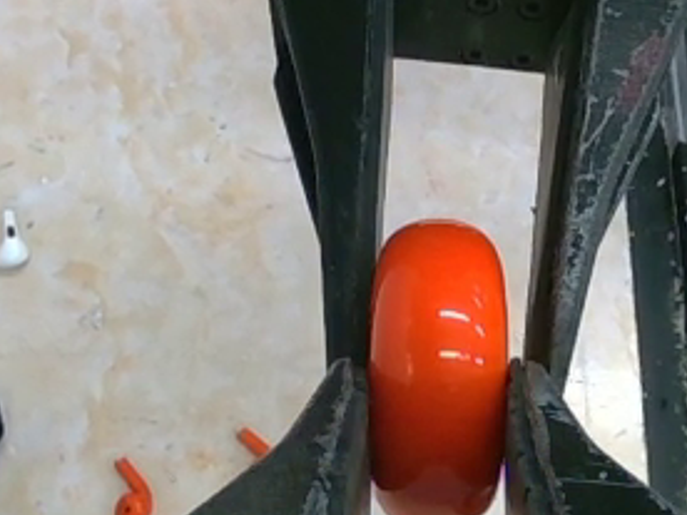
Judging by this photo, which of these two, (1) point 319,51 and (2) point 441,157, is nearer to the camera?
(1) point 319,51

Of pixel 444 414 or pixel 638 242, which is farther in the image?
pixel 638 242

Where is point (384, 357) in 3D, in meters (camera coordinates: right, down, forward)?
(0.006, 0.014, 0.134)

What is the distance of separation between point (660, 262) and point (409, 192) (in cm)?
13.6

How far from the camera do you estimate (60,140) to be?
1.717 ft

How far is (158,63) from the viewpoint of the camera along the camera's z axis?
0.55m

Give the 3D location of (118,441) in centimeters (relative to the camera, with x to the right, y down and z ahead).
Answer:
(-10.2, 8.4, 45.4)

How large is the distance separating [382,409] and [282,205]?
0.38 metres

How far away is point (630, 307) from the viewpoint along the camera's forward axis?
48.1cm

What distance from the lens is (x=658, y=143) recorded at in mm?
525

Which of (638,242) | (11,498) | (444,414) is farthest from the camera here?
(638,242)

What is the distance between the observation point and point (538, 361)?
0.15m

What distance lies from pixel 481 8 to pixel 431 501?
0.309 feet

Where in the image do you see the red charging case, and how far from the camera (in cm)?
[444,352], 13.2 cm

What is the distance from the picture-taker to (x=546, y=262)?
0.15 metres

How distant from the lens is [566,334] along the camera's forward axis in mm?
152

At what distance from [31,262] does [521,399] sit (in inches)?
15.99

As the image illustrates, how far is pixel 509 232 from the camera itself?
0.50m
